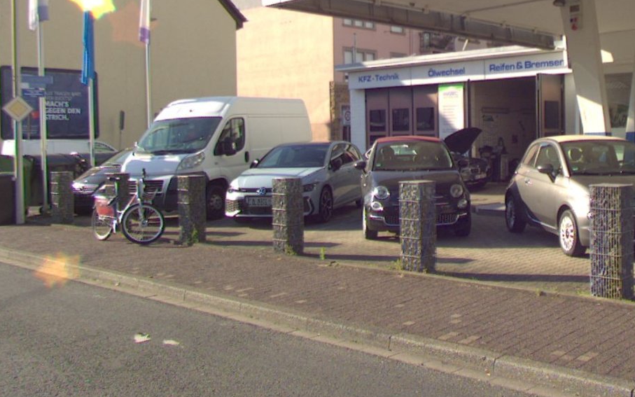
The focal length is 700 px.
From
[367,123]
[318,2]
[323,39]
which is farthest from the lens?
[323,39]

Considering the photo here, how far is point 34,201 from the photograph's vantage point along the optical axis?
18.2 meters

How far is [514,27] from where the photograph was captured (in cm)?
1505

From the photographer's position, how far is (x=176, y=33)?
113 feet

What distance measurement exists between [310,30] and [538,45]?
27165 millimetres

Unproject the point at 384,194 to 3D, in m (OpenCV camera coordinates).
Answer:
(0.98, -0.05, 10.15)

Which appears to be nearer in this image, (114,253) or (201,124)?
(114,253)

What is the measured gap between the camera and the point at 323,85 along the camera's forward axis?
41.6 meters

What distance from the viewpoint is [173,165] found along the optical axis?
13.7 m

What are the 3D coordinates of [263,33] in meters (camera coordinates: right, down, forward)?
(-3.40, -10.35, 45.59)

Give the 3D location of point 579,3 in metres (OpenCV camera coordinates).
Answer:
(4.57, -3.30, 11.52)

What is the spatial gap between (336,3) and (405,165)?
307cm

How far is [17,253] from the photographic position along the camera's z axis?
37.2ft

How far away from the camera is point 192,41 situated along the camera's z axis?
34.9 metres

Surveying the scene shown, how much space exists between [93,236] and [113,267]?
2909mm

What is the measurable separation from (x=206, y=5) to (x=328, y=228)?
2581cm

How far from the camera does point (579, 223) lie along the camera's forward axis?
817 cm

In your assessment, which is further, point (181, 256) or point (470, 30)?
point (470, 30)

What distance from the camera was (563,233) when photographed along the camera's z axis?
8572 millimetres

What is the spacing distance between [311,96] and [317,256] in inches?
1328

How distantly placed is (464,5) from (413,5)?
1.02 metres

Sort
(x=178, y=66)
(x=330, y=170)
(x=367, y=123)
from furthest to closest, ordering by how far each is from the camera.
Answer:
(x=178, y=66)
(x=367, y=123)
(x=330, y=170)
